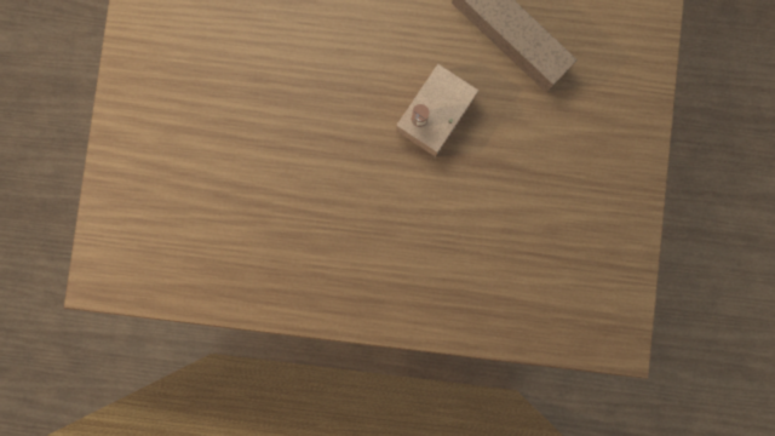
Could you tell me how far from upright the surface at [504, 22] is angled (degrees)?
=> approximately 90 deg
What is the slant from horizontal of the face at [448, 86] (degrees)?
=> approximately 0 deg
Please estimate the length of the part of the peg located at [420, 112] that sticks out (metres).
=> approximately 0.041 m
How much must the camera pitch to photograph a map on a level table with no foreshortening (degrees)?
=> approximately 4 deg
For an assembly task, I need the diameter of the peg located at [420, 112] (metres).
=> approximately 0.022 m
